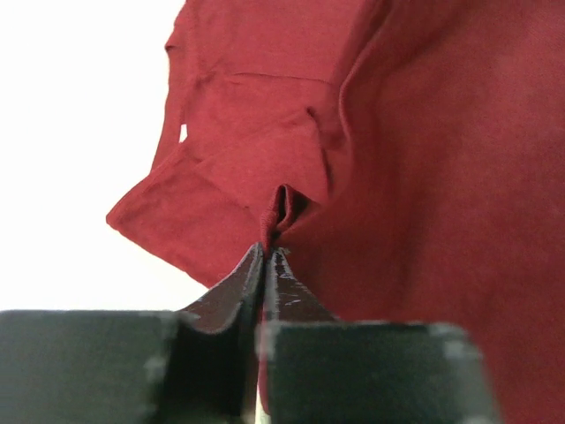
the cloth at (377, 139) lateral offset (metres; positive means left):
-0.06
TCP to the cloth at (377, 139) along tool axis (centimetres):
8
